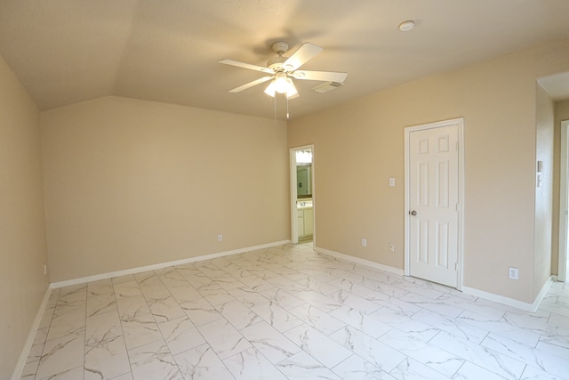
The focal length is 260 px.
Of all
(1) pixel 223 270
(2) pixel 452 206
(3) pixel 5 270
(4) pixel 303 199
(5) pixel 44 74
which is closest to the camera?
(3) pixel 5 270

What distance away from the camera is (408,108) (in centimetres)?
362

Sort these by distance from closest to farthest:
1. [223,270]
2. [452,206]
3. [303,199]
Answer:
[452,206] < [223,270] < [303,199]

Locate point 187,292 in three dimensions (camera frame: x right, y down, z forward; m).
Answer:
(-1.26, 1.32, 3.36)

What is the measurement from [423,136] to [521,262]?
70.5 inches

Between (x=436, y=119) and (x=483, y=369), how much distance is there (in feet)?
8.86

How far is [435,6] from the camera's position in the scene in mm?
1916

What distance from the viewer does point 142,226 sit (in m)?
4.15

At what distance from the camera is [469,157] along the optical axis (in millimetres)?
3080

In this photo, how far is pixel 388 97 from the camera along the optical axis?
3.85 m

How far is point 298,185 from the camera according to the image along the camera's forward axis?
7.22 meters

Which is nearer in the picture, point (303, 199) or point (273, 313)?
point (273, 313)

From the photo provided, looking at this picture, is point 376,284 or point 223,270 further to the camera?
point 223,270

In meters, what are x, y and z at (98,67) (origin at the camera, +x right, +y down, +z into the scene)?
(-1.92, -1.26, 2.68)

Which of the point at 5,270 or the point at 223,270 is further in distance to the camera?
the point at 223,270

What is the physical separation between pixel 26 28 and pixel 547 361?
14.7 ft

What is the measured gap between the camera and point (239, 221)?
5164mm

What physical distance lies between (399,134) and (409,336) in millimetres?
2603

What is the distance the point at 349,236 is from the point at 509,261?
2.15 metres

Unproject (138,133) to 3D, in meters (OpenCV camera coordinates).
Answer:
(-2.29, -0.89, 4.08)

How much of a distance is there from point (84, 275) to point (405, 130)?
16.5 feet

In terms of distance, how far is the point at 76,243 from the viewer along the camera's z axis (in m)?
3.67

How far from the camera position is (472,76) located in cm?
302
